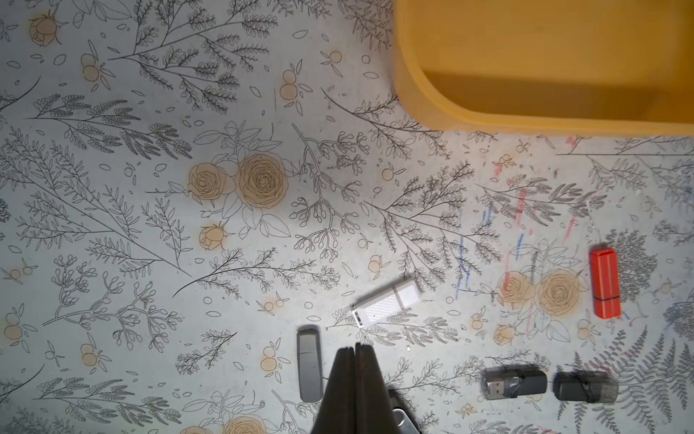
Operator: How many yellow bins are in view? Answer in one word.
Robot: One
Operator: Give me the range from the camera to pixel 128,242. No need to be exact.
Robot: Approximately 0.18 metres.
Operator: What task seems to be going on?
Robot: Picking up USB drives, likely to put in a bin.
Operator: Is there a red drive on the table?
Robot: Yes, on the right.
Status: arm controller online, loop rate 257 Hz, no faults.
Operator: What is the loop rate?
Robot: The loop rate is 257 Hz.
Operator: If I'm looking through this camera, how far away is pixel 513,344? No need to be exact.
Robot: 0.21 metres or so.
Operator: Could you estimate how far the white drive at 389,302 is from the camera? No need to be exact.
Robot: 0.19 metres from the camera.
